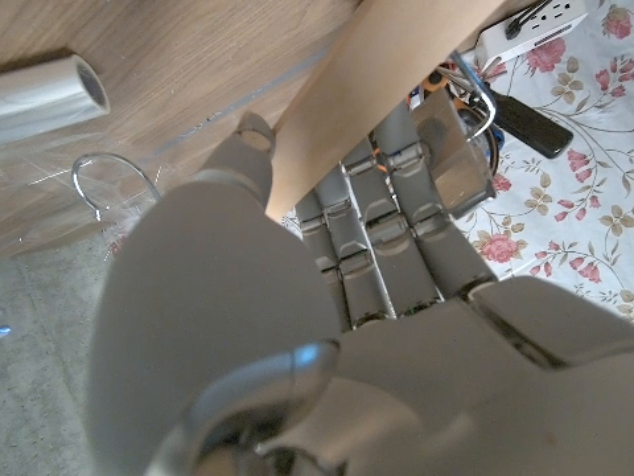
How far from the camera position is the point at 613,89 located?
0.48 m

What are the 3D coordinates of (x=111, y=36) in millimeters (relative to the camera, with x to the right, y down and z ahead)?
(-167, -151, 250)

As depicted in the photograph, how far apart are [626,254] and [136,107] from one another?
797 mm

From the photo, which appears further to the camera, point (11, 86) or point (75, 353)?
point (75, 353)

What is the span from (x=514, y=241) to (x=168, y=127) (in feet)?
2.10

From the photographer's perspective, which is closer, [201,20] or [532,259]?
[201,20]

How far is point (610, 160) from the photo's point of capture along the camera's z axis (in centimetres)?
49.0

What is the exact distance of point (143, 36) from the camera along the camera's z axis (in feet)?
0.86

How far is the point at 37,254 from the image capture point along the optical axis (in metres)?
0.95

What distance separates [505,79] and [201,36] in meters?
0.54

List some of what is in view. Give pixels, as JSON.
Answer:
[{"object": "strip", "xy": [373, 79]}]

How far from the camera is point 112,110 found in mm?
351

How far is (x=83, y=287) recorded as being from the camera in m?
1.05

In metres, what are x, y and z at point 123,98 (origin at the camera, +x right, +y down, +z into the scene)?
(-0.213, -0.141, 0.335)

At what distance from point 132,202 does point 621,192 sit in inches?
40.40

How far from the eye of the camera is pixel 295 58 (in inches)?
14.87

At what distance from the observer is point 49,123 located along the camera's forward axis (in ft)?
0.86

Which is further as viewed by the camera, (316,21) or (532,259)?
(532,259)
